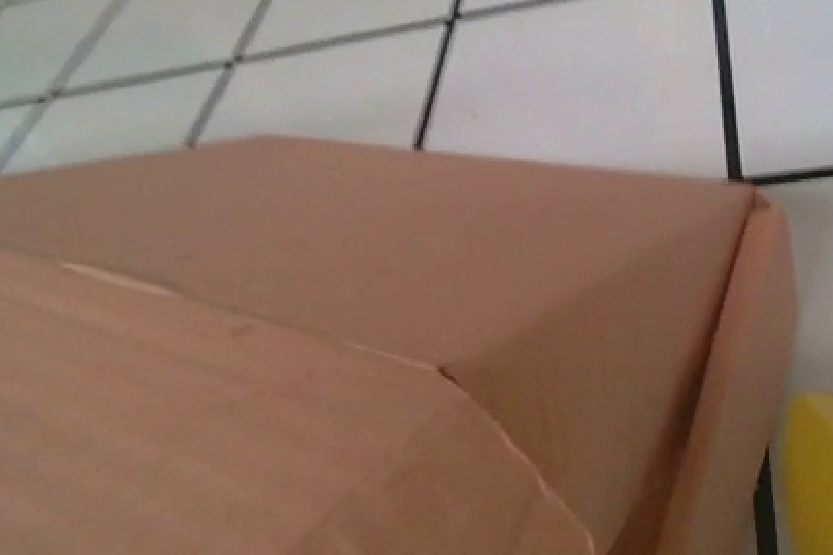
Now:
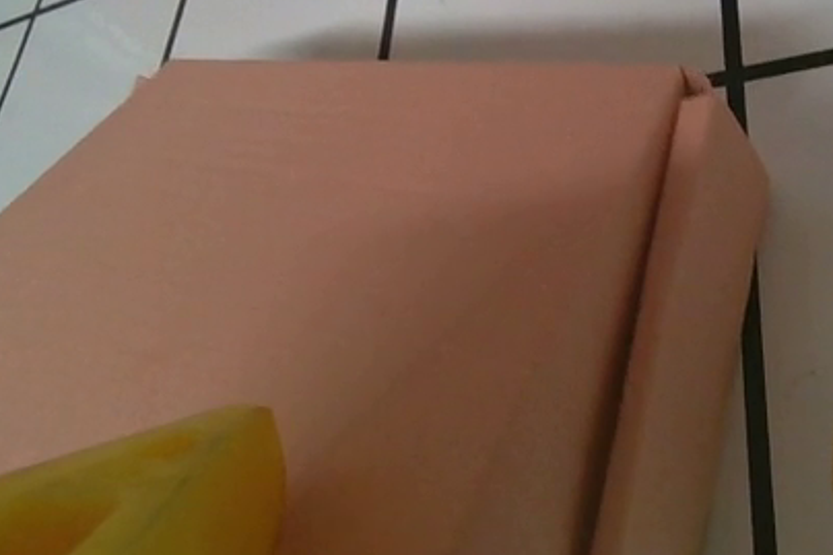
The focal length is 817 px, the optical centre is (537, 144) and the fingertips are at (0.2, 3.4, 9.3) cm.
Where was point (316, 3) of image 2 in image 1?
[351, 109]
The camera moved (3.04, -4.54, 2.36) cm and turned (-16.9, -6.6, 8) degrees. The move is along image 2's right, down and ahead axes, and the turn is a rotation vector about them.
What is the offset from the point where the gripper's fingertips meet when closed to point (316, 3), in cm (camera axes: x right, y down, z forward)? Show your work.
Match in image 1: (351, 109)
Lens distortion: small
With the camera's turn undone = (351, 109) rotated by (16.9, 6.6, -8) degrees = (421, -118)
Disparity in y = -118 - 3 = -121 px
Pixels from centre = -118 - 144 = -262 px
Depth = (focal length * move down - pixels from centre * move ahead) / disparity = (817 * (-4.54) - (-262) * 2.36) / (-121) = (-3709.18 - (-618.32)) / (-121) = -3090.86 / (-121) = 25.5 cm
Right of the camera = (x - centre x) * depth / focal length = (316 - 537) * 25.5 / 817 = -6.9 cm
Down from the camera = (y - centre y) * depth / focal length = (3 - 144) * 25.5 / 817 = -4.4 cm
From the fingertips = (right, down, depth) - fingertips = (-6.9, -4.4, 25.5) - (0.2, 3.4, 9.3) = (-7.1, -7.8, 16.2) cm
Is that point where the fingertips would close? no
